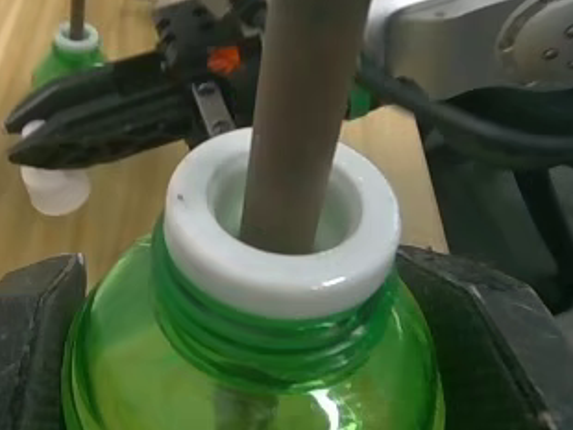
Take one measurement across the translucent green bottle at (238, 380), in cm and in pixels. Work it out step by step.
Physical size ≈ 3.9 cm
Edges: (67, 416), (429, 341)
Apparent size = √((429 − 67)² + (416 − 341)²) = 370 px
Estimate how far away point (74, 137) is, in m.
0.283
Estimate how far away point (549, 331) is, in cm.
6.9
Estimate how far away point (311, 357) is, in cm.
6.8
